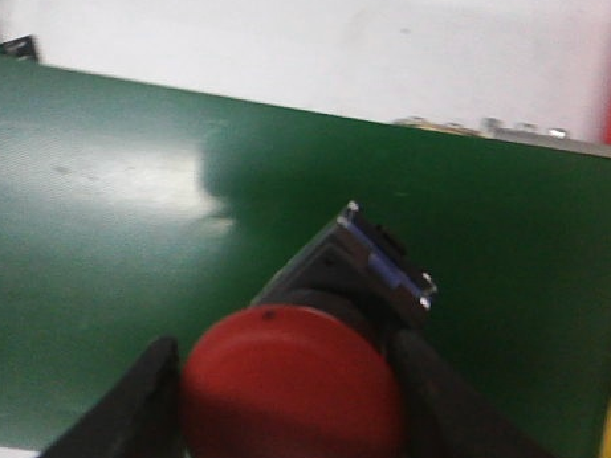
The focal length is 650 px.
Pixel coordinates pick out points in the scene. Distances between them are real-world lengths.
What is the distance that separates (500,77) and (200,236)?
0.179 metres

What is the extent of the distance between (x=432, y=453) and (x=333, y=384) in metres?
0.016

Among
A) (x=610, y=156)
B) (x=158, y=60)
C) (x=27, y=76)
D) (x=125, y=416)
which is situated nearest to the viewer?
(x=125, y=416)

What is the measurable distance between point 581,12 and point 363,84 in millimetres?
115

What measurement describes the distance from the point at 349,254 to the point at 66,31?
0.238 meters

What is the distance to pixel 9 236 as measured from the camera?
246 mm

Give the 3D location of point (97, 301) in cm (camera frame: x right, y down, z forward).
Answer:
(-8.0, 2.8, 25.1)

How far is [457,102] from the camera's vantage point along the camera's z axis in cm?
33.2

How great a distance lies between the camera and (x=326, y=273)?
138 mm

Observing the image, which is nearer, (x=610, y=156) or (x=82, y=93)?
(x=82, y=93)

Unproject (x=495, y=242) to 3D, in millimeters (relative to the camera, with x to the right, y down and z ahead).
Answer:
(75, 5, 264)

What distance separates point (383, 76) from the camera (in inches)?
12.90

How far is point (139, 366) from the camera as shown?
3.93 inches

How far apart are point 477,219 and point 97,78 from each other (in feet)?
0.518

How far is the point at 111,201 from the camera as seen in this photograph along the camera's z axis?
249 mm

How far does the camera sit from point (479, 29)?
13.00 inches

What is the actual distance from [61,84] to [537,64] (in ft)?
0.753

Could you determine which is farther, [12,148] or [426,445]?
[12,148]

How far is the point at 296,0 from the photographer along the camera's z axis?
12.66 inches

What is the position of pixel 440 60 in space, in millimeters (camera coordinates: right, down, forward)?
(68, -85, 330)

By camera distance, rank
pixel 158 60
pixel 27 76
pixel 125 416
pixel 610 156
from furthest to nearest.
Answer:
pixel 158 60 → pixel 610 156 → pixel 27 76 → pixel 125 416

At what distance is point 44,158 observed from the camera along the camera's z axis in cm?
24.5
